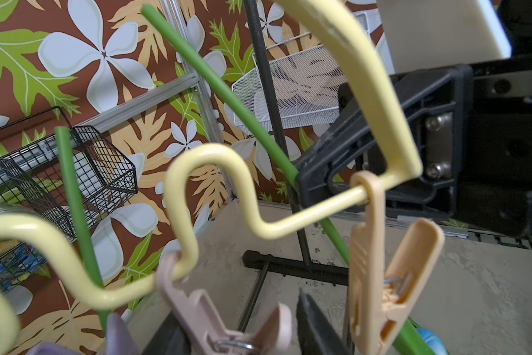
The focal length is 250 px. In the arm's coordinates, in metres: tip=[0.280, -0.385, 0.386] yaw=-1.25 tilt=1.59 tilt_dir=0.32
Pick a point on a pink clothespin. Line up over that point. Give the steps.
Pink clothespin: at (225, 330)
Spot straight below the gripper: (247, 308)
Gap right in the picture: about -0.008 m
Gap up in the picture: about -0.007 m
Picture right, in the arm's axes = (cos(yaw), sin(yaw)) = (cos(-1.25), sin(-1.25)) = (0.315, -0.949)
Picture up, in the arm's axes = (-sin(yaw), cos(yaw)) = (0.949, 0.315)
Move = gap right * picture right + gap up * picture up = -0.008 * (0.315, -0.949) + (-0.007) * (0.949, 0.315) = (-0.009, 0.005) m
Goal = tip + move = (0.280, -0.385) + (-0.009, 0.005) = (0.271, -0.380) m
Distance to move = sqrt((-0.009)^2 + 0.005^2) = 0.010 m
Lined up before moving (within 0.02 m)? 0.010 < 0.02, so yes
